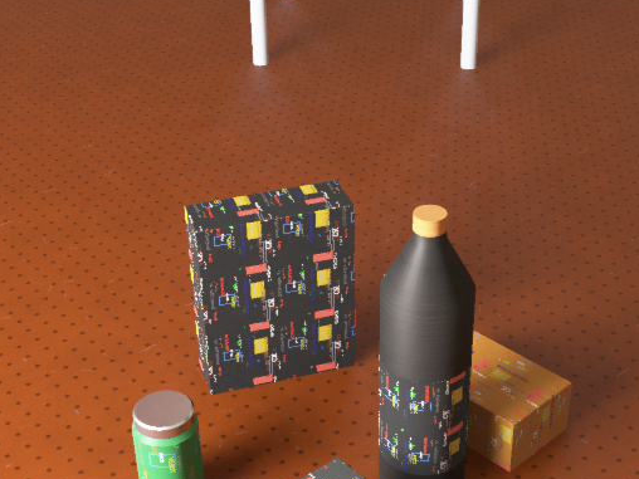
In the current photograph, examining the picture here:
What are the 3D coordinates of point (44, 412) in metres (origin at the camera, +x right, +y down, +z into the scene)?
(-0.308, 0.195, 1.277)

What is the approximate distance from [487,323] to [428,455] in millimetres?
330

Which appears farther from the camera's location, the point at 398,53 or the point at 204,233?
the point at 398,53

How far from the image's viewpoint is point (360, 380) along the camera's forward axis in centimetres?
131.6

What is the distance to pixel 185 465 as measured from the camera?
3.627 ft

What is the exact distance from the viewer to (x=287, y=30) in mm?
2261

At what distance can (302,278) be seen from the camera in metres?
1.25

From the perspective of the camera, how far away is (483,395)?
1189mm

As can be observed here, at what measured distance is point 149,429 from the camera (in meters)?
1.08

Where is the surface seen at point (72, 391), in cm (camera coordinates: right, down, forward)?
(-28.4, 17.5, 130.8)

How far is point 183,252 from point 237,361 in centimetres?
31.8

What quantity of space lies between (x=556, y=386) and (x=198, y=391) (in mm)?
400

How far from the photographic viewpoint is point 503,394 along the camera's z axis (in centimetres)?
119.0

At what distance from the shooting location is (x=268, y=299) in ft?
4.12

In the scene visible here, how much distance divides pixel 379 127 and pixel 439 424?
86.7cm
